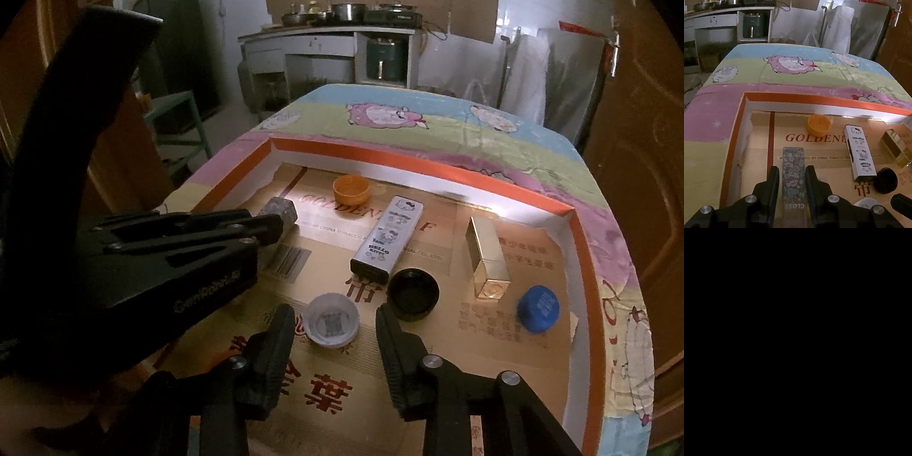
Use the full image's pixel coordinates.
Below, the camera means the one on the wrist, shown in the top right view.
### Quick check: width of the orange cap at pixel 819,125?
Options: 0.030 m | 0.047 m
0.030 m

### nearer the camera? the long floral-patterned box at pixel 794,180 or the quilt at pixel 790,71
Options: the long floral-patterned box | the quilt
the long floral-patterned box

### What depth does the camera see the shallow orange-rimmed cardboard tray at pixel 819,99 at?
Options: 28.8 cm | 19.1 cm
19.1 cm

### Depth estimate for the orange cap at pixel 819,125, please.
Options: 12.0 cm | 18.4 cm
18.4 cm

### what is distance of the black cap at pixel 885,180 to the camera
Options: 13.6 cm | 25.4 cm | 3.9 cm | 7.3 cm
13.6 cm

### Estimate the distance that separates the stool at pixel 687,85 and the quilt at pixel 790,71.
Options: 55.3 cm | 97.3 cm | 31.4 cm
97.3 cm

